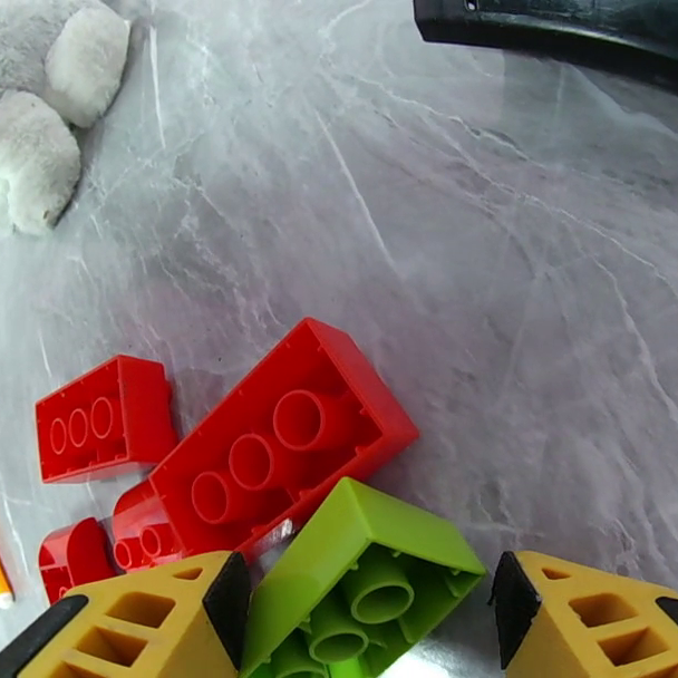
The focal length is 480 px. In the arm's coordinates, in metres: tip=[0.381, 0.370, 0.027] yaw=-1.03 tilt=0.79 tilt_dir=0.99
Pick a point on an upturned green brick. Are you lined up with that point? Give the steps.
Upturned green brick: at (379, 535)
Spot straight below the gripper: (378, 576)
Gap right in the image ≈ 0.006 m
Gap up in the image ≈ 0.013 m
Image right, in the arm's axes = (cos(yaw), sin(yaw)) = (cos(-1.03), sin(-1.03)) = (0.515, -0.857)
Image up, in the arm's axes = (-sin(yaw), cos(yaw)) = (0.857, 0.515)
Move = gap right * image right + gap up * image up = 0.006 * (0.515, -0.857) + 0.013 * (0.857, 0.515) = (0.014, 0.002) m
New position = tip + move = (0.381, 0.370) + (0.014, 0.002) = (0.395, 0.372) m
Distance to move = sqrt(0.014^2 + 0.002^2) = 0.014 m
Lined up (within 0.02 m)? 0.014 < 0.02, so yes
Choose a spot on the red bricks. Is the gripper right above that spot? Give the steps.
Red bricks: at (278, 447)
Spot straight below the gripper: (378, 576)
Gap right in the image ≈ -0.022 m
Gap up in the image ≈ 0.028 m
Image right, in the arm's axes = (cos(yaw), sin(yaw)) = (cos(-1.03), sin(-1.03)) = (0.515, -0.857)
Image up, in the arm's axes = (-sin(yaw), cos(yaw)) = (0.857, 0.515)
Move = gap right * image right + gap up * image up = -0.022 * (0.515, -0.857) + 0.028 * (0.857, 0.515) = (0.013, 0.033) m
New position = tip + move = (0.381, 0.370) + (0.013, 0.033) = (0.394, 0.403) m
Distance to move = sqrt(0.013^2 + 0.033^2) = 0.035 m
Lined up (within 0.02 m)? 0.035 >= 0.02, so no
